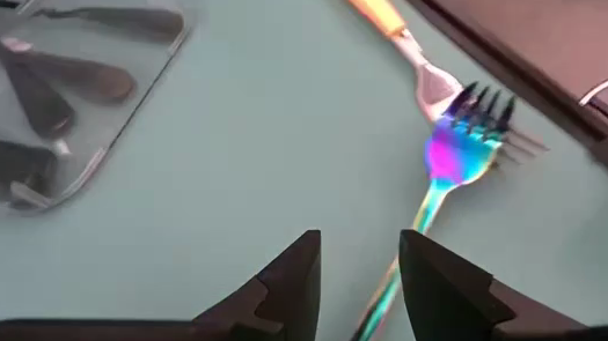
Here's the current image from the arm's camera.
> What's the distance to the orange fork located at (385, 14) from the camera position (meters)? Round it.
0.20
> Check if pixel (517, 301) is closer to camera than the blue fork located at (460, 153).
Yes
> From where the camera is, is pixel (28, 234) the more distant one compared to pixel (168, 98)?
No
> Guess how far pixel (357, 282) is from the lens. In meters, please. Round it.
0.14
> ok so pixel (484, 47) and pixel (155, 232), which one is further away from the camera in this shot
pixel (484, 47)
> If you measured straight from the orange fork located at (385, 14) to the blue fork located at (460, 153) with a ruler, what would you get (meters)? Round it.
0.09
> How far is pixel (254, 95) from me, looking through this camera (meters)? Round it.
0.19
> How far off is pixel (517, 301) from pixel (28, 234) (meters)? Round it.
0.19
